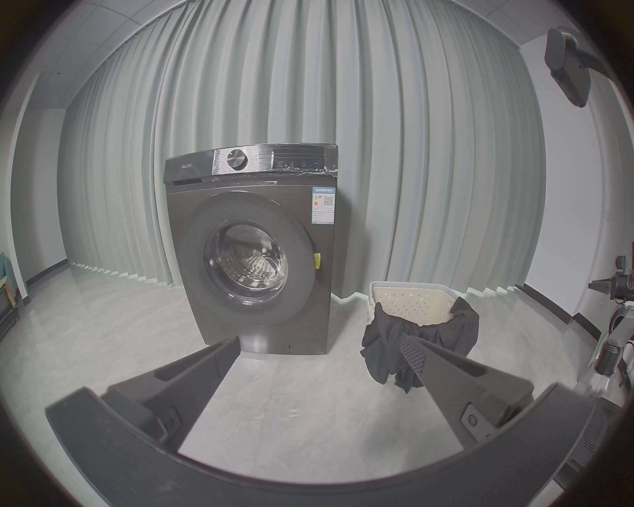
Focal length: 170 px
### how far away is point (285, 216) from the camera in this shot
Give it in cm. Just the number.
46.7

### From the camera, how far is point (384, 235)? Give it in cm. Just the number.
101.9

### Say the depth of point (262, 122). Give it in cm. Just the number.
84.3

### Let me check the distance from point (384, 235) to point (252, 277). Give it in cm. Just the number.
79.2

### Depth of point (332, 316) from the viewer? Give it in cm. Just the number.
101.4

